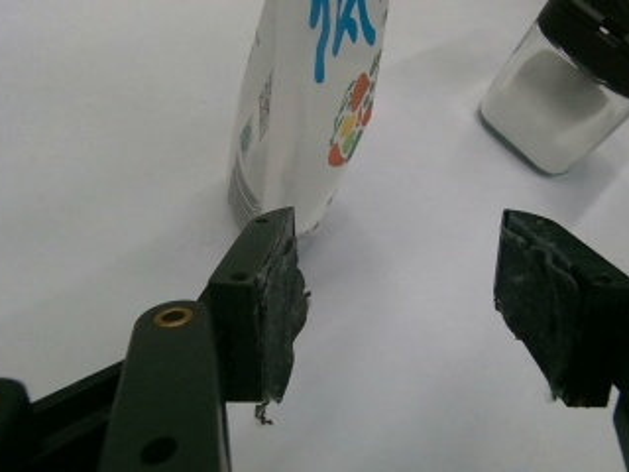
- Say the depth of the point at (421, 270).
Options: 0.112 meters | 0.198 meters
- 0.198 meters
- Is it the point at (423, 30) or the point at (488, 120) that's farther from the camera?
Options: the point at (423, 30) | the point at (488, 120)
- the point at (423, 30)
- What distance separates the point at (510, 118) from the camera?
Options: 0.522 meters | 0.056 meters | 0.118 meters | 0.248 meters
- 0.248 meters
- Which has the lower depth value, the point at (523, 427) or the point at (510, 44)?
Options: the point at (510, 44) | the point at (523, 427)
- the point at (523, 427)
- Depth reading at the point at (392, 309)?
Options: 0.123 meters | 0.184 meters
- 0.184 meters
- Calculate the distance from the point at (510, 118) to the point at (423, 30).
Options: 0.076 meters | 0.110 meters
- 0.110 meters
